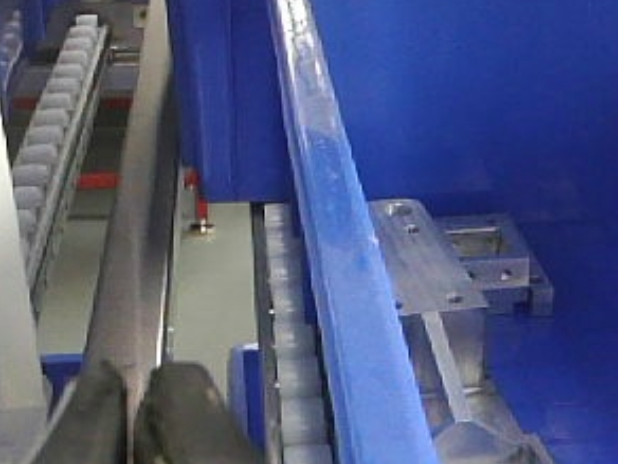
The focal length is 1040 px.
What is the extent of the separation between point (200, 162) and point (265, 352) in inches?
5.64

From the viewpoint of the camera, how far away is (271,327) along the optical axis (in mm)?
555

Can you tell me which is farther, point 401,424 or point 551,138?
point 551,138

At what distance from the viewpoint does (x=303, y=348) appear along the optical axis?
52.7 centimetres

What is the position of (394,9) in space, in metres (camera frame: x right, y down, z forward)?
(0.045, -0.116, 0.555)

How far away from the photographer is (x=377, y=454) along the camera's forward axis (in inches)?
7.83

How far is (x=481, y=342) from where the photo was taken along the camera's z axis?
463 mm

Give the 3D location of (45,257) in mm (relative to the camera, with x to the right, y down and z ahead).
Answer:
(-165, 16, 659)

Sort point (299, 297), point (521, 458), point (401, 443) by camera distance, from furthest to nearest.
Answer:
1. point (299, 297)
2. point (521, 458)
3. point (401, 443)

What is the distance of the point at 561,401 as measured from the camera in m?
0.47

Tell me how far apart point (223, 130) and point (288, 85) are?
0.782 feet

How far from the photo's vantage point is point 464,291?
0.47m

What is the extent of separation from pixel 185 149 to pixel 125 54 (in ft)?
1.14

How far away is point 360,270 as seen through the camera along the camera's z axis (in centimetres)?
26.0

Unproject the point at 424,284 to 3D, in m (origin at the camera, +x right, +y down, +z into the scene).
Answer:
(0.052, 0.024, 0.474)

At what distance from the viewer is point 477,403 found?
0.46 m

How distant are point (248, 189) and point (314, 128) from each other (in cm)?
29.8

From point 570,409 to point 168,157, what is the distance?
0.30m

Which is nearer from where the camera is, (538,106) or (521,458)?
(521,458)

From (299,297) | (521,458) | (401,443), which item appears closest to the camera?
(401,443)

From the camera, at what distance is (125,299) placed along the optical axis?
51.6 centimetres

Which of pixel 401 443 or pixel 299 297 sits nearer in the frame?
pixel 401 443

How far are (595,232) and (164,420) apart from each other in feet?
1.75
